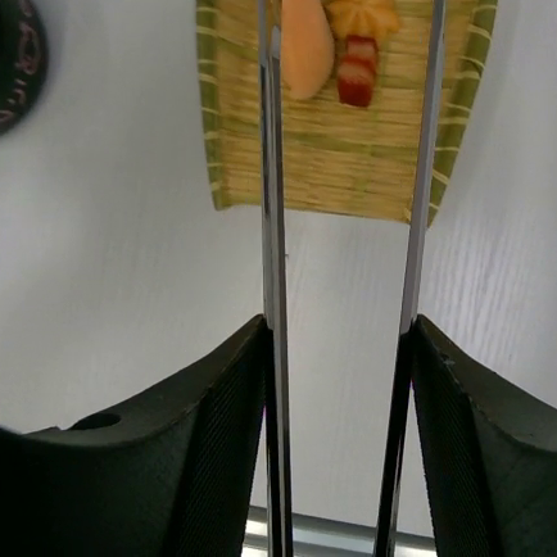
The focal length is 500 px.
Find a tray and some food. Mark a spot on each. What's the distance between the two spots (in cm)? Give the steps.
Tray: pixel (325, 177), depth ≈ 29.6 cm
Food: pixel (306, 50), depth ≈ 29.2 cm
Gap across the image ≈ 7.5 cm
Depth gap = 29.6 - 29.2 = 0.4 cm
Total distance = √(gap across the image² + depth gap²) = √(7.5² + 0.4²) = 7.5 cm
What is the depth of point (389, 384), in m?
0.33
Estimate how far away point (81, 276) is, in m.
0.32
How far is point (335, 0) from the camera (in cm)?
29.9
